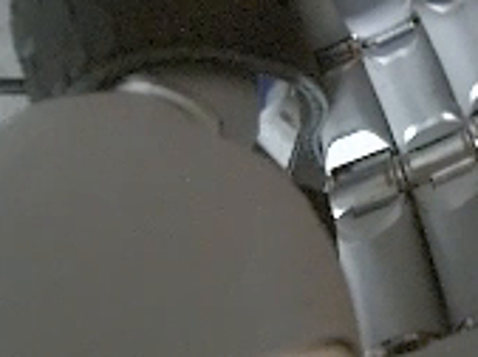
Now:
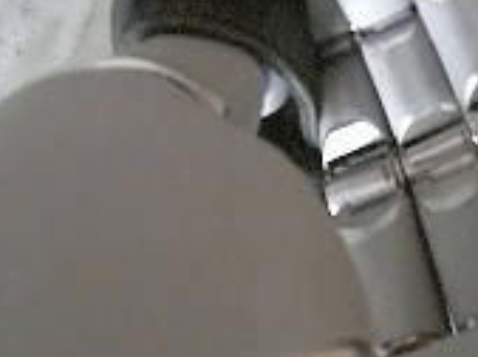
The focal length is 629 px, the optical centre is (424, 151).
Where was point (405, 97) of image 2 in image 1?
moved
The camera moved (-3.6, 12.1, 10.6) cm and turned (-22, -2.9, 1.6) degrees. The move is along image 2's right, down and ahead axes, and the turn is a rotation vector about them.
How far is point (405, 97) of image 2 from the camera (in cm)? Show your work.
Same point in image 1: it moved, so can't triangulate
Estimated depth ≈ 11.2 cm
